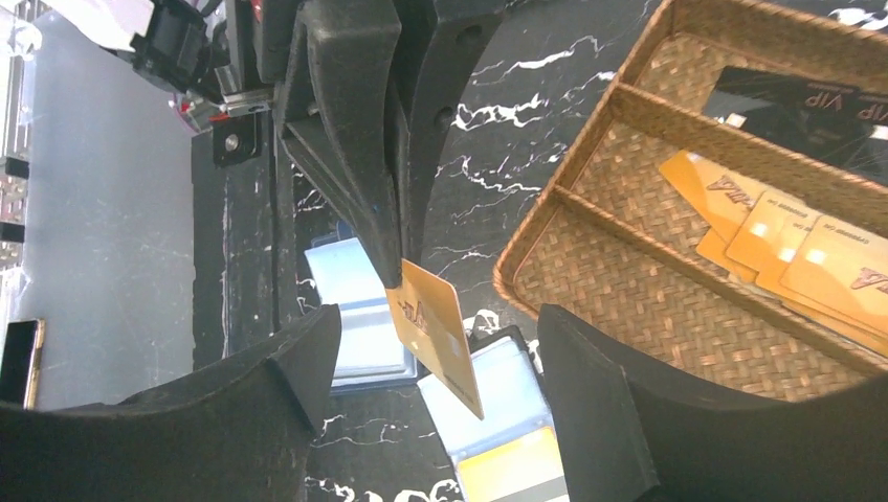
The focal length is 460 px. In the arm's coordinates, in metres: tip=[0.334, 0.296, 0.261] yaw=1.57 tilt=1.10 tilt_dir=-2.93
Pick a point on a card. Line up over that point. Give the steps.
Card: pixel (423, 302)
Spot straight below the gripper: (448, 315)
Offset right in the image ≈ -0.017 m
Offset up in the image ≈ 0.006 m
Image right, in the arm's axes = (cos(yaw), sin(yaw)) = (cos(1.57), sin(1.57)) = (0.001, 1.000)
Image up, in the arm's axes = (-sin(yaw), cos(yaw)) = (-1.000, 0.001)
Move = offset right × image right + offset up × image up = -0.017 × (0.001, 1.000) + 0.006 × (-1.000, 0.001) = (-0.006, -0.017) m
New position = tip + move = (0.334, 0.296) + (-0.006, -0.017) = (0.328, 0.279) m
Length of the move = √((-0.006)² + (-0.017)²) = 0.018 m
Lined up before moving (within 0.02 m)? 0.018 < 0.02, so yes
